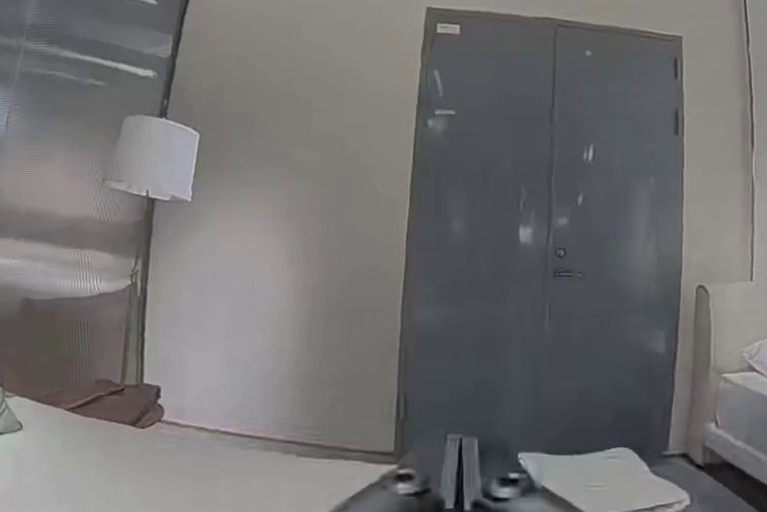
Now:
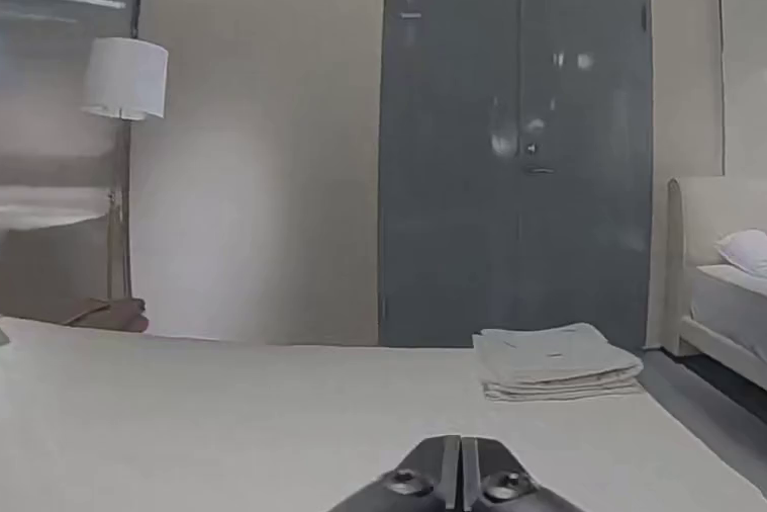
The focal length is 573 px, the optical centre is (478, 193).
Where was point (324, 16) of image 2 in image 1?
[358, 108]
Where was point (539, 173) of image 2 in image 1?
[566, 277]
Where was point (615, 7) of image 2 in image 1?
[648, 110]
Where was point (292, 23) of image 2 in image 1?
[325, 112]
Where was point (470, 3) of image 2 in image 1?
[504, 102]
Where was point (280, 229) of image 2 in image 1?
[301, 320]
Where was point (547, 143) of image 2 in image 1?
[575, 246]
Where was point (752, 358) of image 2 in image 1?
out of view
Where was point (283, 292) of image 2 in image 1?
[300, 384]
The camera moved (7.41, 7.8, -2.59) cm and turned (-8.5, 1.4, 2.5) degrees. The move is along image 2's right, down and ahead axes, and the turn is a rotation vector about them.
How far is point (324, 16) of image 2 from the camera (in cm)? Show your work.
Same point in image 1: (358, 108)
Lens distortion: too large to triangulate
Depth by eye ≈ 282.0 cm
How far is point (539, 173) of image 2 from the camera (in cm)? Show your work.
Same point in image 1: (566, 277)
Lens distortion: small
Without the rotation = (566, 277) rotated by (8.5, -1.4, -2.5) degrees = (553, 188)
Shift in y = 188 − 173 = 15 px
Pixels from centre = 188 − 193 = -5 px
Depth = (focal length × move down − pixels from centre × move ahead) ÷ shift = (573 × 7.8 − (-5) × (-2.59)) ÷ 15 = (4469.4 − 12.95) ÷ 15 = 4456.45 ÷ 15 = 297.1 cm
